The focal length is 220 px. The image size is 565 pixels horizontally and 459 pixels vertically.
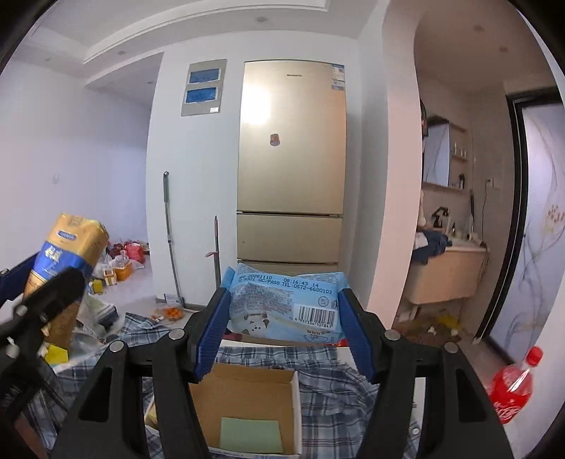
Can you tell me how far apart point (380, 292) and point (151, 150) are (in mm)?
1973

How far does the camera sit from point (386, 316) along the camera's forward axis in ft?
4.071

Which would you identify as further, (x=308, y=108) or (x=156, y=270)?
(x=156, y=270)

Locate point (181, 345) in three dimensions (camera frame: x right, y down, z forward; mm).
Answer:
(-37, 41, 67)

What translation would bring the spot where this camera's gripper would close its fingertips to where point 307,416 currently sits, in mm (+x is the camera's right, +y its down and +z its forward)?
(43, 278, 149)

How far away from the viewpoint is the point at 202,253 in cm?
162.3

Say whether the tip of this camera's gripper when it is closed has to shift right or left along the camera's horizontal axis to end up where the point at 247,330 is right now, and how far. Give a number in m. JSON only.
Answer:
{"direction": "left", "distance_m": 0.020}

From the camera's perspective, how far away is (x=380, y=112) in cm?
104.2

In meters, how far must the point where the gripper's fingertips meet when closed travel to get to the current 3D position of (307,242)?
0.930

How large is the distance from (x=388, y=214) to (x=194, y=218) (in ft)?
4.396

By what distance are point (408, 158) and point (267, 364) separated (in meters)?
1.183

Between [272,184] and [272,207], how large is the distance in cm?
11.0

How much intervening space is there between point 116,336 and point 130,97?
132.44 inches

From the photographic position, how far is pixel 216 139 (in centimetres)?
141.8

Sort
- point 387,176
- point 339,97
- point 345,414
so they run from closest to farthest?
point 345,414, point 339,97, point 387,176

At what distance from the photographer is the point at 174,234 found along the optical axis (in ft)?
5.226

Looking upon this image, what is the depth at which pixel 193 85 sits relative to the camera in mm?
1303

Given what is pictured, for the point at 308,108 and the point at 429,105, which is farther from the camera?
the point at 429,105

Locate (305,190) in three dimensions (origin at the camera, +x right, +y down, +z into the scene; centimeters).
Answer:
(11.4, -21.3, 99.5)

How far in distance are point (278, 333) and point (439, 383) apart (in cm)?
8.4

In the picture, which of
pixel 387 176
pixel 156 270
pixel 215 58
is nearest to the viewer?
pixel 387 176

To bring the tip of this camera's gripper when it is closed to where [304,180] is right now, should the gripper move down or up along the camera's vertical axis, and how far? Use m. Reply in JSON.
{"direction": "up", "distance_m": 0.293}

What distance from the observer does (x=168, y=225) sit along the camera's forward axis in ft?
5.141

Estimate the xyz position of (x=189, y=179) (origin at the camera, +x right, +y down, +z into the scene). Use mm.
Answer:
(-695, -420, 1490)

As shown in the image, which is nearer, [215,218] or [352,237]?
[215,218]

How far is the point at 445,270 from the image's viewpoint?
3.681 feet

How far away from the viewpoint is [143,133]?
8.909ft
